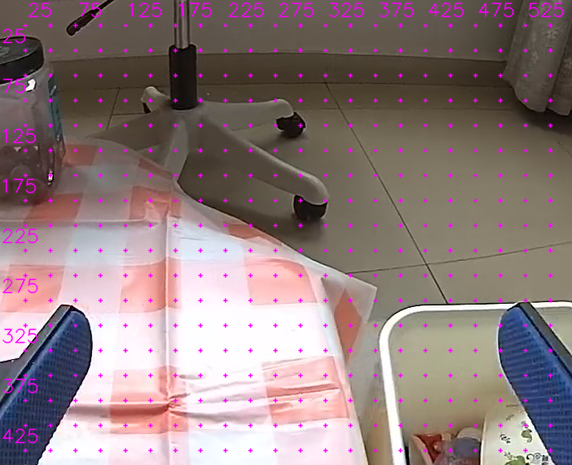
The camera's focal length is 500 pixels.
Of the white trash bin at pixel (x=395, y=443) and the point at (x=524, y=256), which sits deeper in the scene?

point at (x=524, y=256)

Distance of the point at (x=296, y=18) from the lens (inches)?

51.1

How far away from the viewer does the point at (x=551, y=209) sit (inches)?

39.4

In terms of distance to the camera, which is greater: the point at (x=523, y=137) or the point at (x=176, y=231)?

point at (x=523, y=137)

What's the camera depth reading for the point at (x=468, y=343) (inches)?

16.8

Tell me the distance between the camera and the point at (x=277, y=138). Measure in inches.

45.2

